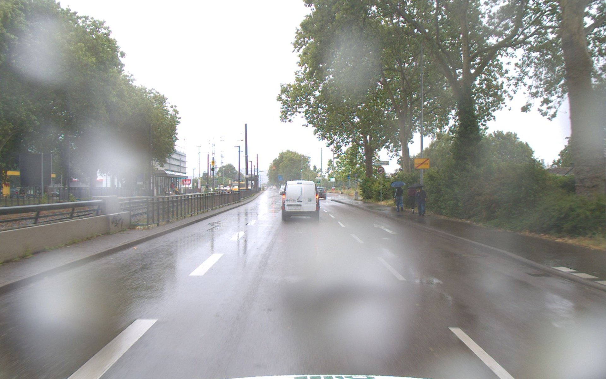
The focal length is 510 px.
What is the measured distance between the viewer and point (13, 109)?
4027 centimetres

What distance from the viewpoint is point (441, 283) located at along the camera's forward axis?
719 cm

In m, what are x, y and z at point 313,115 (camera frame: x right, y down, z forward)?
(0.56, -6.41, 48.45)

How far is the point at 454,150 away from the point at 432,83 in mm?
9699

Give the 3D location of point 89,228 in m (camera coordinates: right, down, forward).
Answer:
(-5.52, 1.02, 12.87)

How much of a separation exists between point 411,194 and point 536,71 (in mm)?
8764

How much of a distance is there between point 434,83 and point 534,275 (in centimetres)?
2552

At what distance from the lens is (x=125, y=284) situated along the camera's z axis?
6.49 m

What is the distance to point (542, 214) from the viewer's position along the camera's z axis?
15.1 metres

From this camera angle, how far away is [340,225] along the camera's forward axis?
19.4 metres

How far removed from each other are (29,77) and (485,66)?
48.4m

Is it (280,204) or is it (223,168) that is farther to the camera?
(223,168)

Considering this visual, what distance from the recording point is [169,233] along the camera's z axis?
14757 millimetres

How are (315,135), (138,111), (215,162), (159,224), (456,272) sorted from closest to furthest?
(456,272) < (159,224) < (215,162) < (315,135) < (138,111)

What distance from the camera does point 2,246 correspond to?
8713mm

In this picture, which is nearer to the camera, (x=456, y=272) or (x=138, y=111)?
(x=456, y=272)

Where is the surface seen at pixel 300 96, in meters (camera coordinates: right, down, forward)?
(-0.77, -8.35, 49.89)

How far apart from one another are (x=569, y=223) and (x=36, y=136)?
48.8 metres

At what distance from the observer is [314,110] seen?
4820 cm

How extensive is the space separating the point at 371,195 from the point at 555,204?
35029 millimetres

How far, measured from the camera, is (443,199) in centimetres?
2530

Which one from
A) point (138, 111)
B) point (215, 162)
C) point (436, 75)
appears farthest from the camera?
point (138, 111)

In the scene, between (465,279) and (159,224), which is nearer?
(465,279)
